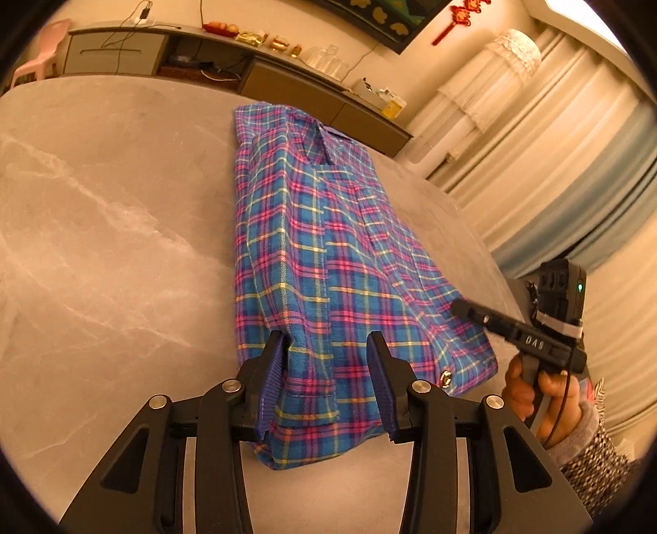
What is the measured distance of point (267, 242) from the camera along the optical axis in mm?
144

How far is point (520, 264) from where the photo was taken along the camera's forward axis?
4.516 ft

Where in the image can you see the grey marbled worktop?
(103, 230)

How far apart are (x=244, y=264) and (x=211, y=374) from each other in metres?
0.070

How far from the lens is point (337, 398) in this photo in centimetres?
12.6

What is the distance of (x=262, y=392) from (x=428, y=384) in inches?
2.25

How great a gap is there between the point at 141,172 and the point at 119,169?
0.073 feet

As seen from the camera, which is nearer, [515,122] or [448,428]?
[448,428]

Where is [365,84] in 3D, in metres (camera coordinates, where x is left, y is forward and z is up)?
(-0.276, 1.394, 1.298)

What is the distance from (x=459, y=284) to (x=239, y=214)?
368 millimetres

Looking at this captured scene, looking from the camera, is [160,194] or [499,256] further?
[499,256]

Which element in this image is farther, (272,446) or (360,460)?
(360,460)

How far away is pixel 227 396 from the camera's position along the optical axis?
0.070 meters

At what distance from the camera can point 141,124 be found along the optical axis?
0.620 feet

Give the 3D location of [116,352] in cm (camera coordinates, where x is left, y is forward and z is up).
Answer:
(11.1, 9.5, -4.3)

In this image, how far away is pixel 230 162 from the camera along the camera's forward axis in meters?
0.232

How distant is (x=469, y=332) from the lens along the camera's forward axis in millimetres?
228

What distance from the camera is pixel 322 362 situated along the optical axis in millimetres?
129
